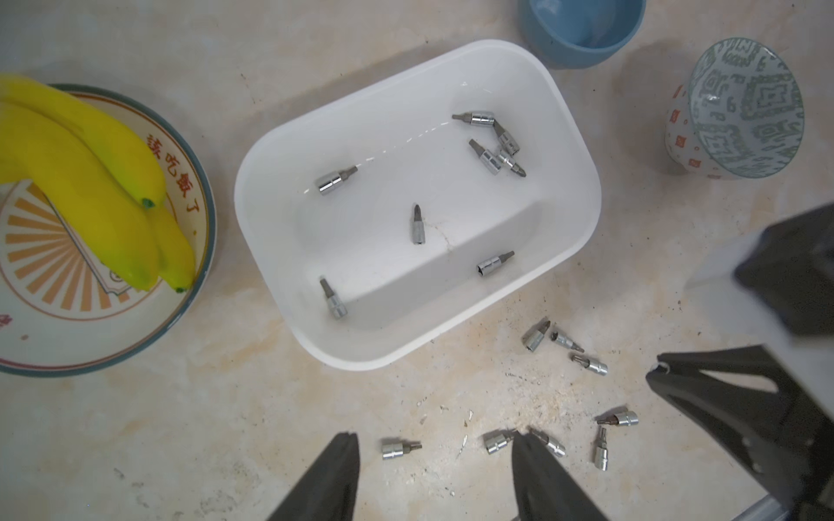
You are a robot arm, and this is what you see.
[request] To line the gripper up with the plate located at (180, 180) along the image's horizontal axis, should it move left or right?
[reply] Left
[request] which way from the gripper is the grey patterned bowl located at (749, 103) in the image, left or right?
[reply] Right
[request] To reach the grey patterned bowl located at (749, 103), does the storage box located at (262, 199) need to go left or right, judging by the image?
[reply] Right
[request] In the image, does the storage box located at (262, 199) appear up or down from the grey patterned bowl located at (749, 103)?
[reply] Down
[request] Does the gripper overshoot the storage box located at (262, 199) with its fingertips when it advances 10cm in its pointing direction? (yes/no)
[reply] No
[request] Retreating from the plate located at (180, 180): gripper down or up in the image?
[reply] Down
